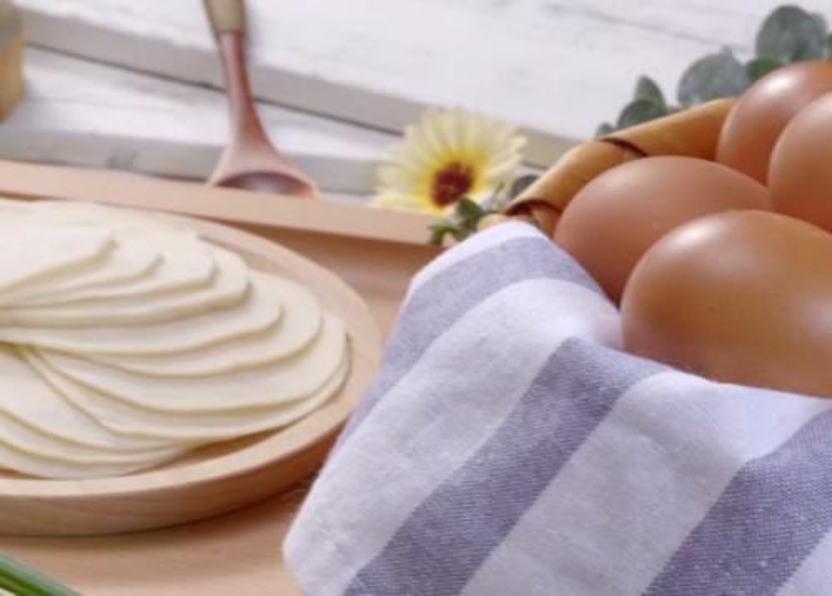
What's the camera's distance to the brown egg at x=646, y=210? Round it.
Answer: Roughly 56 centimetres from the viewpoint.
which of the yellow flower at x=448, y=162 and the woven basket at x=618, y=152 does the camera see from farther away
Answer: The yellow flower is farther.
